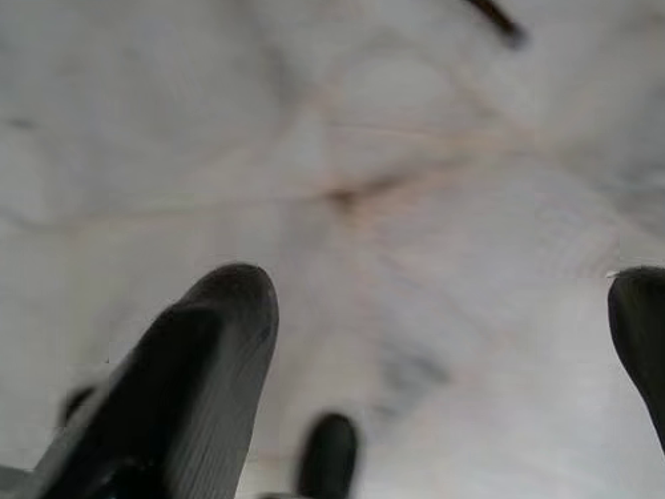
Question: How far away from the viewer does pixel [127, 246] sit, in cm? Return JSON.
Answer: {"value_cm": 78.6}

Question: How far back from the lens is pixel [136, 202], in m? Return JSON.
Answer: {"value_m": 0.796}

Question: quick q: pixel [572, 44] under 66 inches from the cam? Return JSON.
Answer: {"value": true}

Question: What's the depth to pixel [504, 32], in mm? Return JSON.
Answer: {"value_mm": 746}

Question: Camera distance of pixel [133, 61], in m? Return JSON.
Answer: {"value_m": 0.837}

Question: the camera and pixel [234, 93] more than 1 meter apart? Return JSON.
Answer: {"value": false}

